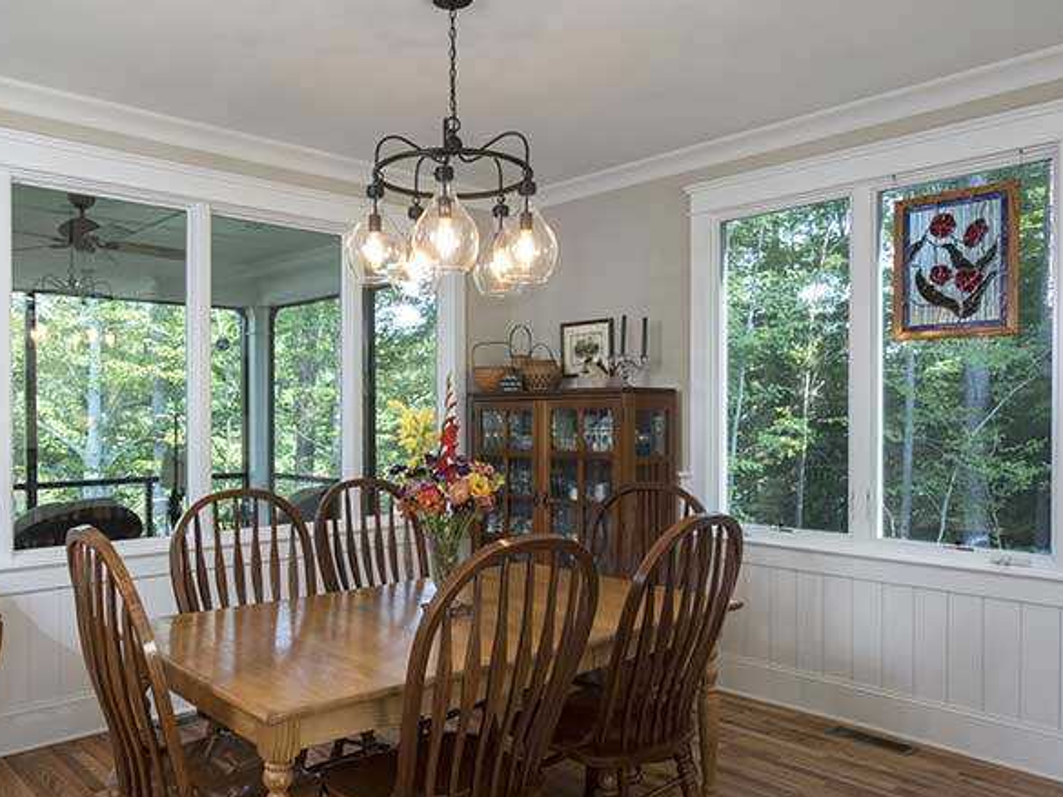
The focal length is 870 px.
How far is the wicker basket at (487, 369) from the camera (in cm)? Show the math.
Endpoints: (489, 340), (489, 393)
True size: about 28.8 cm
Size in the image = 393 - 340 = 53 px
Distance = focal length * true size / size in the image = 870 * 28.8 / 53 = 472.8 cm
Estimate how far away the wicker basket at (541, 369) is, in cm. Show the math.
Endpoints: (537, 342), (537, 391)
True size: about 26.1 cm
Size in the image = 391 - 342 = 49 px
Distance = focal length * true size / size in the image = 870 * 26.1 / 49 = 463.4 cm
